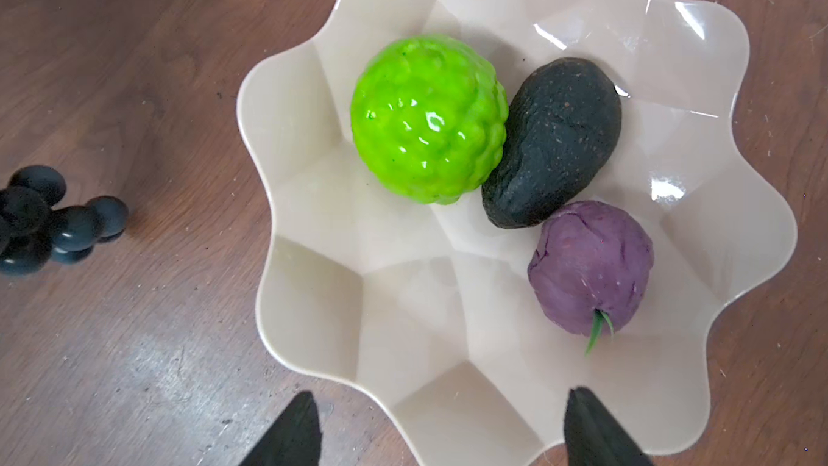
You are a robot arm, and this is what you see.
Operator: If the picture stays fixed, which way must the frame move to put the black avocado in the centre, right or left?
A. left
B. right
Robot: B
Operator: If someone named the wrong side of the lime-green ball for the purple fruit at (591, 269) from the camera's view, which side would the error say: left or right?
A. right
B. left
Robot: B
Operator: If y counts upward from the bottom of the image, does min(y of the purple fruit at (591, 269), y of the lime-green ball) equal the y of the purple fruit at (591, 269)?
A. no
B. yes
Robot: B
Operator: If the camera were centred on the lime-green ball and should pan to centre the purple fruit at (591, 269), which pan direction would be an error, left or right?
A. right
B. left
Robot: B
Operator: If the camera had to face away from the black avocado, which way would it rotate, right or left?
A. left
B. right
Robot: A
